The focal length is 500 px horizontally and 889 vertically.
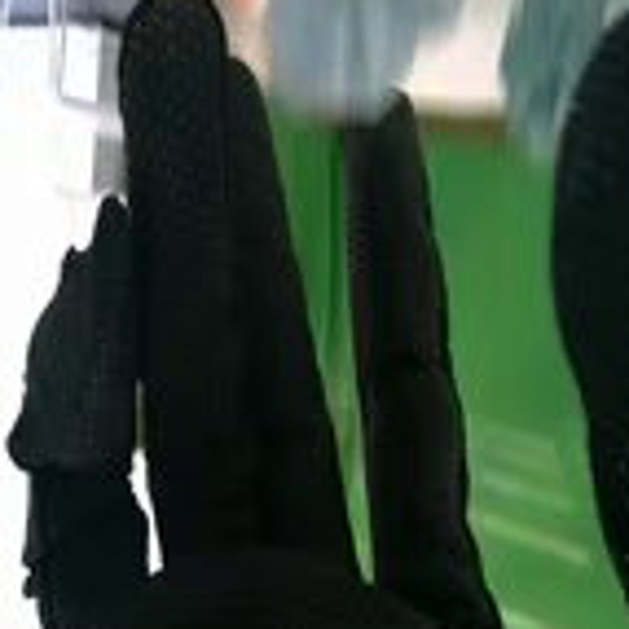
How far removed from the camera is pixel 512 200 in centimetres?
110.8

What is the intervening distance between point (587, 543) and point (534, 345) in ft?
0.811

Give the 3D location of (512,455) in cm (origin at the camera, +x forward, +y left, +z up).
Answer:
(108.8, -41.9, -17.0)

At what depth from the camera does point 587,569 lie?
3.423ft

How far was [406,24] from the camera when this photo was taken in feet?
0.369

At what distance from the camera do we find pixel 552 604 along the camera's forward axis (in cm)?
105.7

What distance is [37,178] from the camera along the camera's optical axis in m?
2.503

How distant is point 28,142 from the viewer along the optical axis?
251.5cm

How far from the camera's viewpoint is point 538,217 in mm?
1093

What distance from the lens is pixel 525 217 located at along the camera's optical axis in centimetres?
109.9

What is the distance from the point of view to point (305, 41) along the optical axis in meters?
0.109

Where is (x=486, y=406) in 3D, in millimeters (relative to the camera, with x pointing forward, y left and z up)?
(1106, -370, -114)

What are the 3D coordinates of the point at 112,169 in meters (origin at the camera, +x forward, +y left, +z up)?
(2.376, 0.995, 0.401)
